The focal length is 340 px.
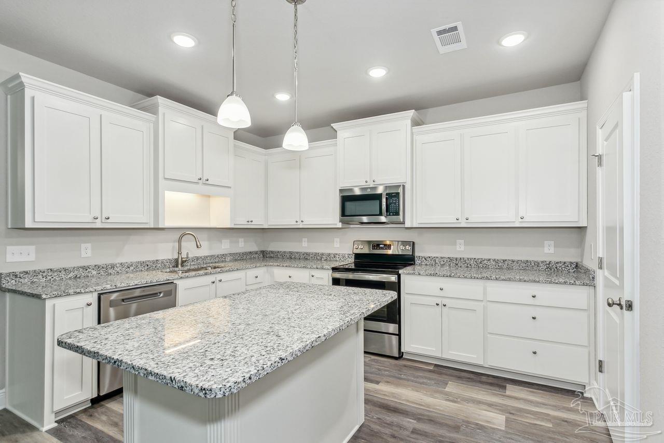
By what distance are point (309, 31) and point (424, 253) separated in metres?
2.54

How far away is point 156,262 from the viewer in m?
3.45

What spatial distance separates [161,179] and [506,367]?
138 inches

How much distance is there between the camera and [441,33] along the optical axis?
7.64ft

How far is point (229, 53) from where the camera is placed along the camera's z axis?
2592mm

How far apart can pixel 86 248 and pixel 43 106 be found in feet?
3.81

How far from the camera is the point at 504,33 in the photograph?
2332 millimetres

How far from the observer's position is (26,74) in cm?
250

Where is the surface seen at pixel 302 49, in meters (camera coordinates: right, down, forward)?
(-0.22, -1.30, 2.53)

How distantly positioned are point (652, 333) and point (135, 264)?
3719mm

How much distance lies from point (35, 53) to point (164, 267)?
81.8 inches

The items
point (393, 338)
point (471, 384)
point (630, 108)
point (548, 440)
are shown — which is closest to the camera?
point (630, 108)

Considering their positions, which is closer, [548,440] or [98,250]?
[548,440]

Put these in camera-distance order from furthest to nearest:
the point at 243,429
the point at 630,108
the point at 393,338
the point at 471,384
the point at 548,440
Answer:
1. the point at 393,338
2. the point at 471,384
3. the point at 548,440
4. the point at 630,108
5. the point at 243,429

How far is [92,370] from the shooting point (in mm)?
2453

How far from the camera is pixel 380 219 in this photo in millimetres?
3639

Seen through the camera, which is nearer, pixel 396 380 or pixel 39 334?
pixel 39 334

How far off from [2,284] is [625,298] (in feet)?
12.8

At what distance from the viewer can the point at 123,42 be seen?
2.42 meters

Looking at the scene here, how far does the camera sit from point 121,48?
8.20 feet

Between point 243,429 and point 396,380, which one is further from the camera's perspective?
point 396,380

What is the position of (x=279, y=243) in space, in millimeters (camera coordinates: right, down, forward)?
(-763, 327, 4910)

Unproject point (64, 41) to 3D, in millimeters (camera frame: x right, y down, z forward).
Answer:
(-1921, -1290, 2404)
